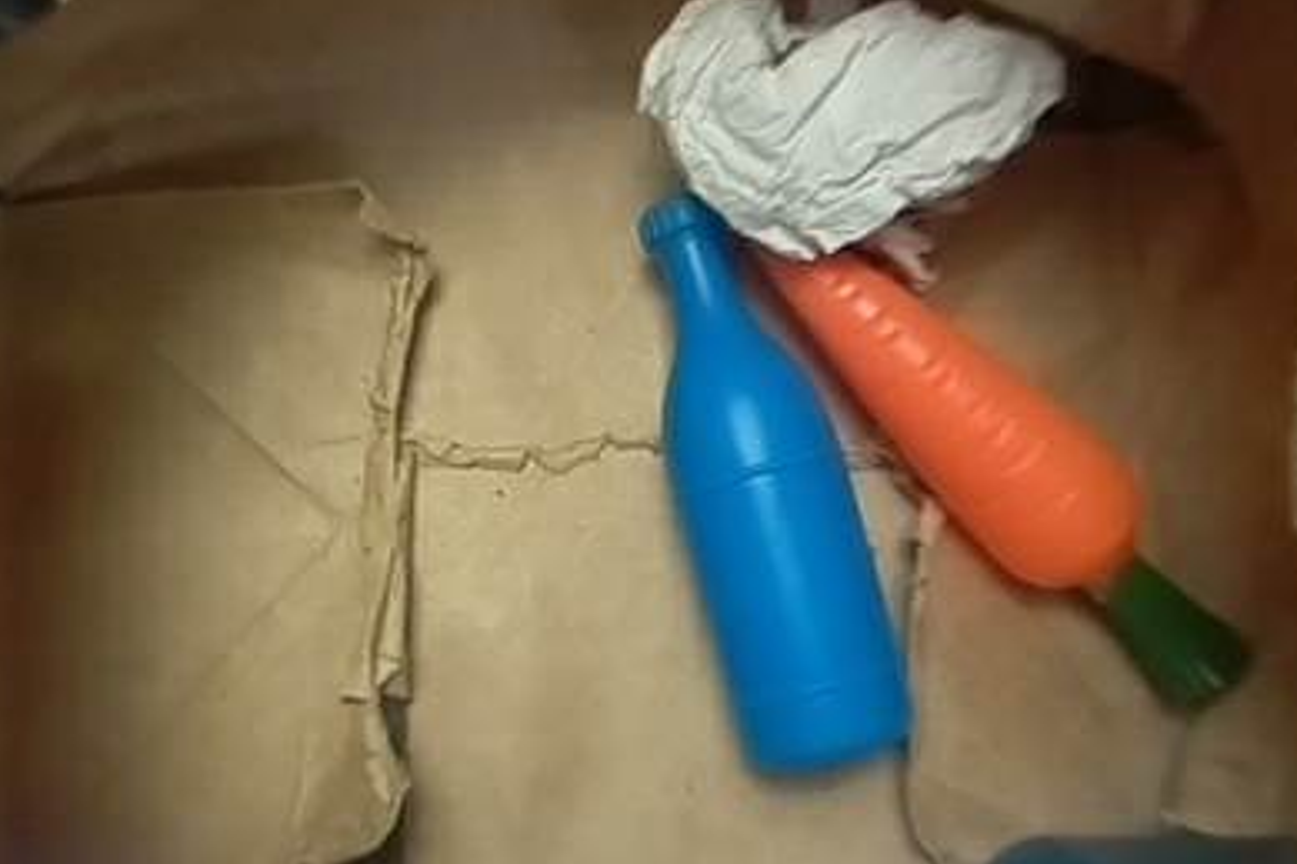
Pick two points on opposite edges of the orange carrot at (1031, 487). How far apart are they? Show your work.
Actual size ≈ 11.4 cm
Endpoints: (804, 260), (1233, 690)
Size in pixels = √((1233 − 804)² + (690 − 260)²) = 607 px
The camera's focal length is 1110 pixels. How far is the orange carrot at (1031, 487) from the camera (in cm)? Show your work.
Depth = focal length × actual size / size in pixels = 1110 × 11.4 / 607 = 20.8 cm
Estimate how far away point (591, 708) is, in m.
0.226
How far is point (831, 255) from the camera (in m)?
0.204
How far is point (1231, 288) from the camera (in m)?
0.205
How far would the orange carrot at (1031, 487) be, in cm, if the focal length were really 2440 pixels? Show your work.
Depth = focal length × actual size / size in pixels = 2440 × 11.4 / 607 = 45.8 cm
